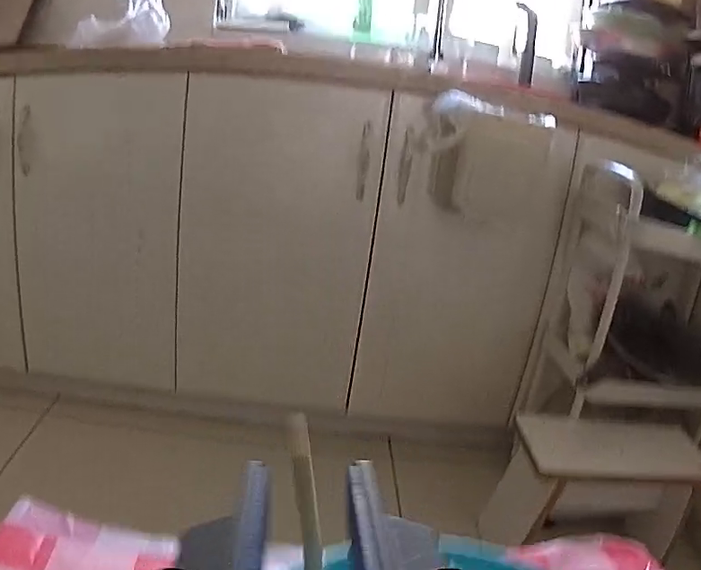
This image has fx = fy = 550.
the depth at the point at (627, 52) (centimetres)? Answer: About 115.9 cm.
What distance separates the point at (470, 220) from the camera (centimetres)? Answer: About 103.5 cm.
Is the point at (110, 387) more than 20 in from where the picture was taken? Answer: Yes.
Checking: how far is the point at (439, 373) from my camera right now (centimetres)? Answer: About 114.6 cm.
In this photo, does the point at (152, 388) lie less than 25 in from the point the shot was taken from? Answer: No.
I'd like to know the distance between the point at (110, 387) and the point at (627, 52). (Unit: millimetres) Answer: About 1465 mm.
